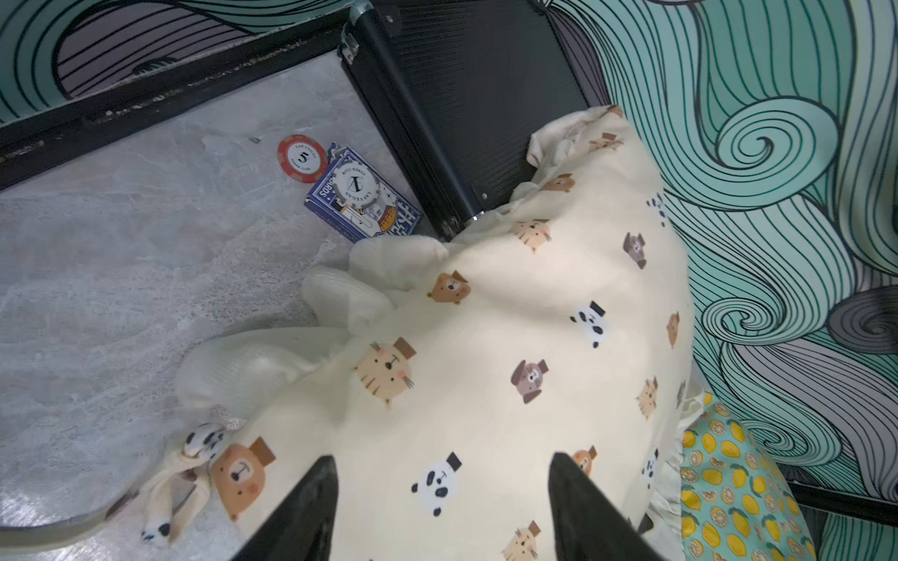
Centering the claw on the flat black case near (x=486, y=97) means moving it 43 mm to the right and 102 mm up.
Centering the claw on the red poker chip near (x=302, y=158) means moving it 121 mm to the left and 56 mm up.
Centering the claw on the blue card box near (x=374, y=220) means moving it 61 mm to the left and 10 mm up.
